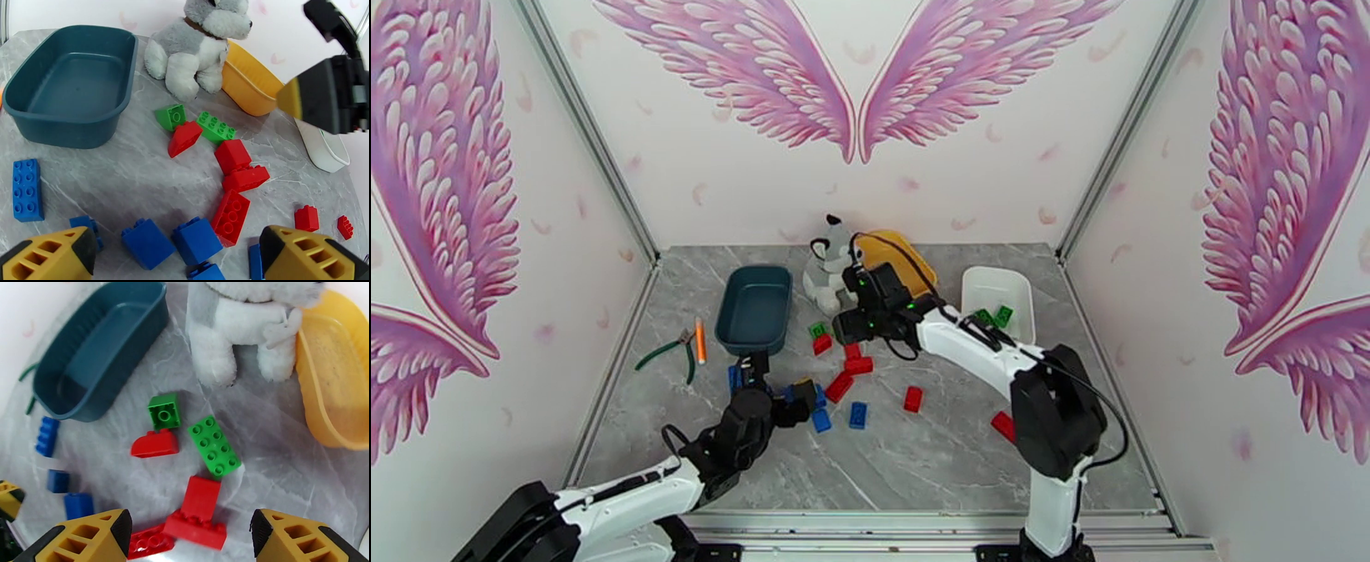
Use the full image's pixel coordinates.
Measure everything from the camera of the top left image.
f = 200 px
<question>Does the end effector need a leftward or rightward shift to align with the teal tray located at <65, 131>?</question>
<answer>It's left for the teal tray located at <65, 131>.</answer>
